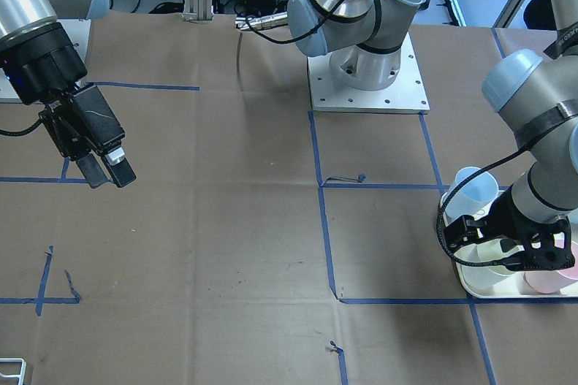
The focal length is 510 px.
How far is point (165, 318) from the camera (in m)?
0.835
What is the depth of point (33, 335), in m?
0.811
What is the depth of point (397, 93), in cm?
109.6
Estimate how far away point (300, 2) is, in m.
0.896
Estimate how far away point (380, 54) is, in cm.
103.6
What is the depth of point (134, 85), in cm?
108.9
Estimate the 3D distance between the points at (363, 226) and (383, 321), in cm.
18.4
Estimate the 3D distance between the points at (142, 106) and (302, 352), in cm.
58.9
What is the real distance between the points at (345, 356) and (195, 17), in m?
0.818
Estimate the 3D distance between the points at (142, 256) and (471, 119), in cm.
75.2
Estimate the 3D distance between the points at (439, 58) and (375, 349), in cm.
72.4
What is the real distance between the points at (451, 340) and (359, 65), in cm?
58.0
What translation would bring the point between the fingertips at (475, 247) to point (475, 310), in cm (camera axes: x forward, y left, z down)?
2.6, -1.2, 10.8
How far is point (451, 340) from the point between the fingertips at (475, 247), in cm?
15.9
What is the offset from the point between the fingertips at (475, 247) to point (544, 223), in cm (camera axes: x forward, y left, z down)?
-17.6, -0.7, -3.8
